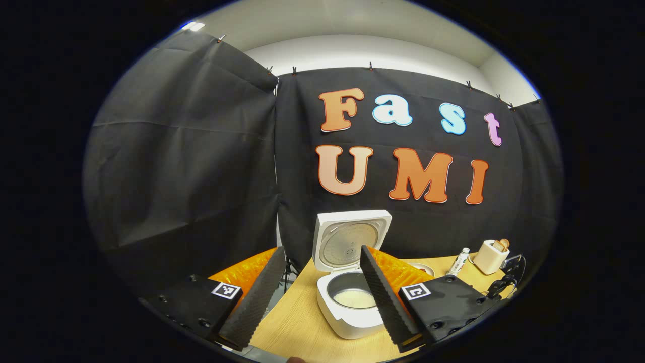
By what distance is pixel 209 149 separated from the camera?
539 mm

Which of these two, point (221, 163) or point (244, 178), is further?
point (244, 178)

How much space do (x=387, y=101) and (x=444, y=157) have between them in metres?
0.501

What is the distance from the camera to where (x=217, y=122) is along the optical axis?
1.839 ft

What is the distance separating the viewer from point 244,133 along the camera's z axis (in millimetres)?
732

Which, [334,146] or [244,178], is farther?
[334,146]

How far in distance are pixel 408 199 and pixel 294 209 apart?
70.6cm

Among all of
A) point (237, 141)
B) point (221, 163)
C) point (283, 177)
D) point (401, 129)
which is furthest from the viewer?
point (283, 177)

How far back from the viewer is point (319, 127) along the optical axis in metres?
0.924

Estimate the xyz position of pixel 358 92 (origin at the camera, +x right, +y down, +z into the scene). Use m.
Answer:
(0.223, -0.631, 0.834)

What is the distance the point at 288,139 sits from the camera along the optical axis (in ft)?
3.210

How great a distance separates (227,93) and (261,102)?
29.8cm

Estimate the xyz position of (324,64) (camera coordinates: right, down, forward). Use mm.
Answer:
(18, -983, 883)

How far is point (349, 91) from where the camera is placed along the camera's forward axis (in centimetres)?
84.7

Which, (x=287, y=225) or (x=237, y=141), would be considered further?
(x=287, y=225)

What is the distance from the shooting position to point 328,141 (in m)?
0.913

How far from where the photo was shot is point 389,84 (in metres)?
0.775

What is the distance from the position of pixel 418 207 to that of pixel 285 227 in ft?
2.800

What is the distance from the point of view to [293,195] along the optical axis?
1015 millimetres

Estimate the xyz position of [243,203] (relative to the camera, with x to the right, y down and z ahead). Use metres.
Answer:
(-0.393, 0.120, 0.733)

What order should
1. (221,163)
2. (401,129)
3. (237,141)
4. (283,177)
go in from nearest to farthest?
(221,163) < (237,141) < (401,129) < (283,177)

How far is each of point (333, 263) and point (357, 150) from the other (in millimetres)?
656

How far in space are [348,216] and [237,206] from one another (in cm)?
55.4
